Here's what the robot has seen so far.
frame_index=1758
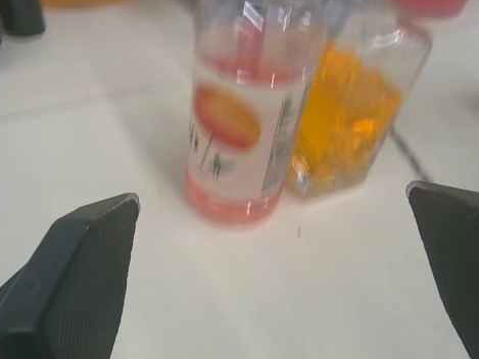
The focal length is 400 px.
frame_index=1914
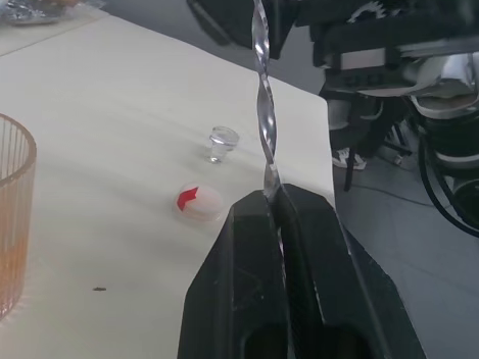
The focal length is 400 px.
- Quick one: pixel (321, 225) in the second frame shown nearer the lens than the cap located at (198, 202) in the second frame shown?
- yes
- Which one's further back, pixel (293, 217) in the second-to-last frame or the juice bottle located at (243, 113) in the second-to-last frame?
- pixel (293, 217) in the second-to-last frame
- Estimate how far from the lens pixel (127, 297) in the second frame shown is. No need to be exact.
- 25 centimetres
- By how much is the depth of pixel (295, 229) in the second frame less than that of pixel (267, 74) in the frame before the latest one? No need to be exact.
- 11 centimetres
